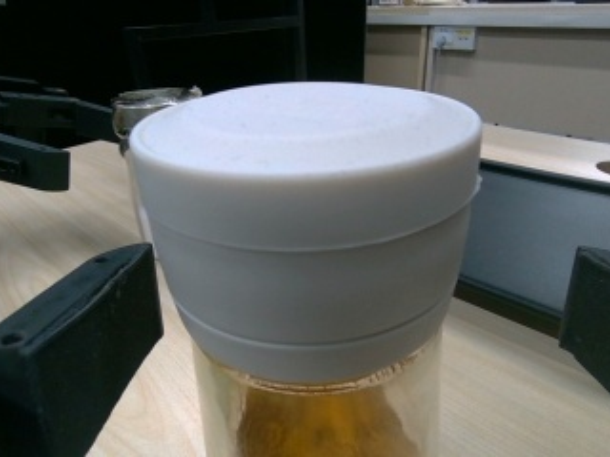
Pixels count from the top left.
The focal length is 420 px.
So how far away from us is the spot at pixel (561, 227) in this picture (cm)?
Answer:
30.4 cm.
Work out which of the spot at pixel (10, 275) and the spot at pixel (479, 357) is closer to the camera.
Answer:
The spot at pixel (479, 357).
How far does the spot at pixel (433, 25) lie from the point of view of this shot (cm)?
Answer:
165.4 cm.
Say the depth of the spot at pixel (115, 320). Answer in cm.
Answer:
7.5 cm.
Depth of the spot at pixel (551, 189) from the viewer (cm)?
Answer:
36.0 cm.
Could you estimate how far the spot at pixel (372, 82) is from the camera (cm)?
Answer:
198.1 cm.
How far does the spot at pixel (479, 357) sit from the spot at pixel (551, 189) (cm)?
Answer:
22.0 cm.
